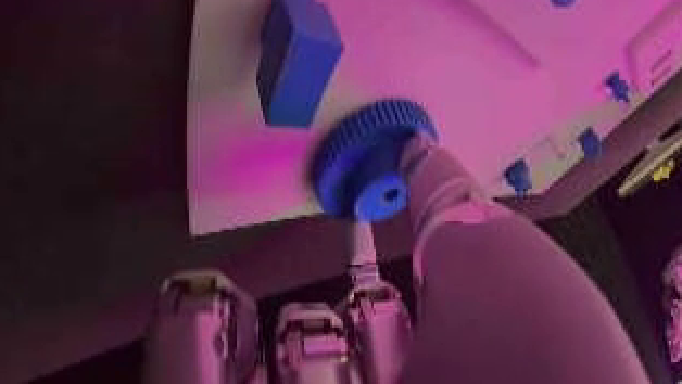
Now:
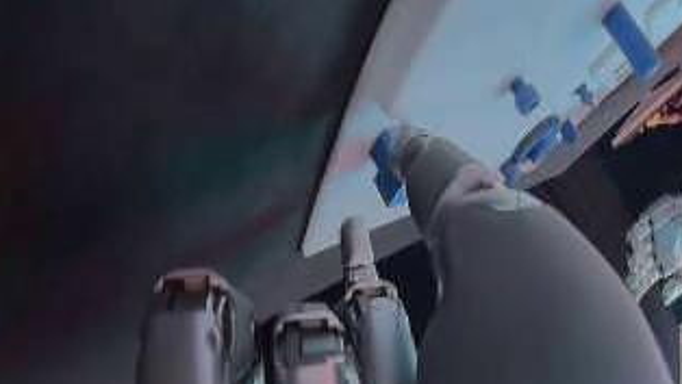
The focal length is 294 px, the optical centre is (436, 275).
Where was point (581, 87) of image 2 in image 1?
[612, 77]
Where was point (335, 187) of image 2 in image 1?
[217, 108]
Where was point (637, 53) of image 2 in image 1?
out of view
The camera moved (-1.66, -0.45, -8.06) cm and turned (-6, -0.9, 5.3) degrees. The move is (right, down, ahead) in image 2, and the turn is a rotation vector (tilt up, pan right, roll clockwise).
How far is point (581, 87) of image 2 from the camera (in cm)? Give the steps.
Match in image 1: (612, 77)
Lens distortion: too large to triangulate
Depth ≈ 24.6 cm
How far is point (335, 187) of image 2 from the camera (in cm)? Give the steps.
Match in image 1: (217, 108)
Lens distortion: too large to triangulate
Depth ≈ 14.7 cm
